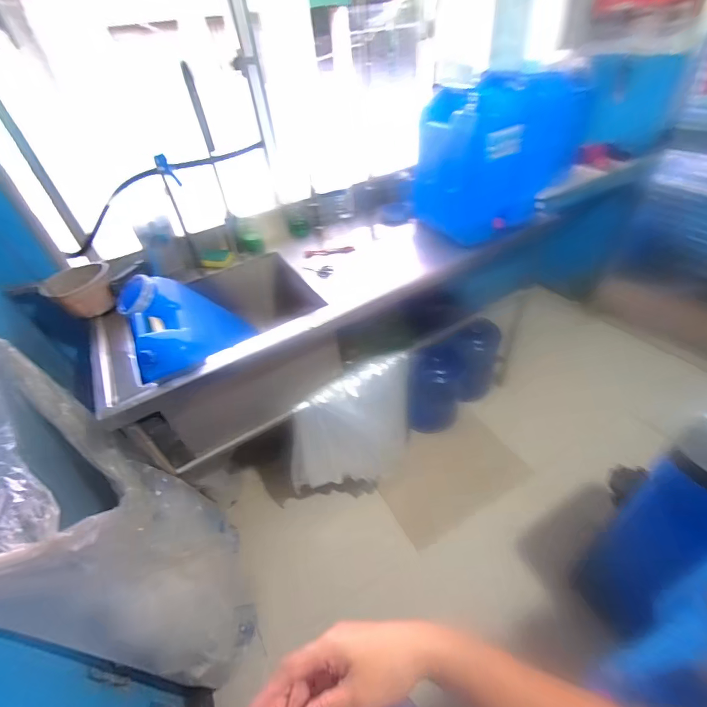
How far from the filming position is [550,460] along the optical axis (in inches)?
61.39

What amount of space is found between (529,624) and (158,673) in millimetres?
1128

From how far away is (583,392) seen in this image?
4.982 feet

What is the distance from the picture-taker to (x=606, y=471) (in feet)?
4.75

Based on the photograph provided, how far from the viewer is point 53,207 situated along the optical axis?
3.668ft

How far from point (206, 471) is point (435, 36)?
173.4 cm

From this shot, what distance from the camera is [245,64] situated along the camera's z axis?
1134 mm

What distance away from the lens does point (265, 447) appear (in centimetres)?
162.3

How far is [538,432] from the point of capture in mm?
1592

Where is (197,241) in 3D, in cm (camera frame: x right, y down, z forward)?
(-51.5, -36.7, 121.0)

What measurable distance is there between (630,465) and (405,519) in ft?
3.10

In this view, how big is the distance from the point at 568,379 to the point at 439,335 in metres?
0.57

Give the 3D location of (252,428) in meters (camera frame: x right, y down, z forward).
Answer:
(-0.297, 0.222, 1.072)

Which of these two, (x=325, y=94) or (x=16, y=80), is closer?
(x=16, y=80)

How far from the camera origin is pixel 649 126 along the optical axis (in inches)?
64.27

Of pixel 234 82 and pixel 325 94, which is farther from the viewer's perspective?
pixel 325 94

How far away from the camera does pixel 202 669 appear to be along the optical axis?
2.982 feet

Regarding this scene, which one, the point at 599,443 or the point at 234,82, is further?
the point at 599,443

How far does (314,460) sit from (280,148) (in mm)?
1120

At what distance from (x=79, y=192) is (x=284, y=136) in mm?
689

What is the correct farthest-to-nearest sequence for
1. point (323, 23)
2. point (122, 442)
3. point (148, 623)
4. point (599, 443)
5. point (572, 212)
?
point (572, 212), point (599, 443), point (323, 23), point (122, 442), point (148, 623)

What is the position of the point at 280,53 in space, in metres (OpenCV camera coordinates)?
(-0.236, -0.972, 1.195)

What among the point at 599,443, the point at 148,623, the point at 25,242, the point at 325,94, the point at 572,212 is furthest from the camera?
the point at 572,212
